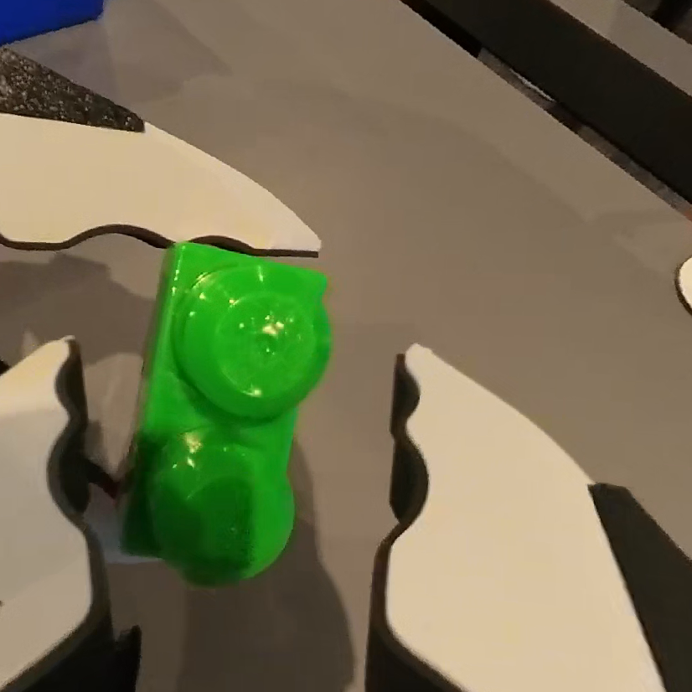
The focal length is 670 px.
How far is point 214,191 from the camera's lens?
159 millimetres

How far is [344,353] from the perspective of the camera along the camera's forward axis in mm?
304

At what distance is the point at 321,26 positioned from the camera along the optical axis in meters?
0.460

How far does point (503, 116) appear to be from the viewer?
0.450 meters

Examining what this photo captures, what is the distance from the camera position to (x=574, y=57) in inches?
20.19

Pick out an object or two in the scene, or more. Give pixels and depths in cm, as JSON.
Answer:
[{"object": "grey table", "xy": [438, 162], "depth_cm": 40.4}, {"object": "green block", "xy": [220, 424], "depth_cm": 12.1}]

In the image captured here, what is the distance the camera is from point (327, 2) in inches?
18.87

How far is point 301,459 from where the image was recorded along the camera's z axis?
0.265 meters

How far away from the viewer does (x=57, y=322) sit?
271 mm
